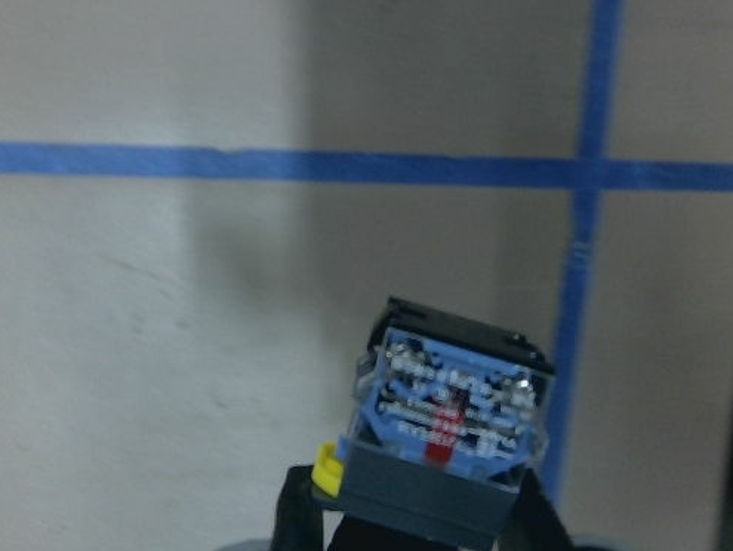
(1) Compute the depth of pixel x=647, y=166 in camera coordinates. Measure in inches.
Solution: 9.1 in
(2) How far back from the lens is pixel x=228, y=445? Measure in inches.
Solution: 9.5 in
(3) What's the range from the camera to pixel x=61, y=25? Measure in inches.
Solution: 8.0 in
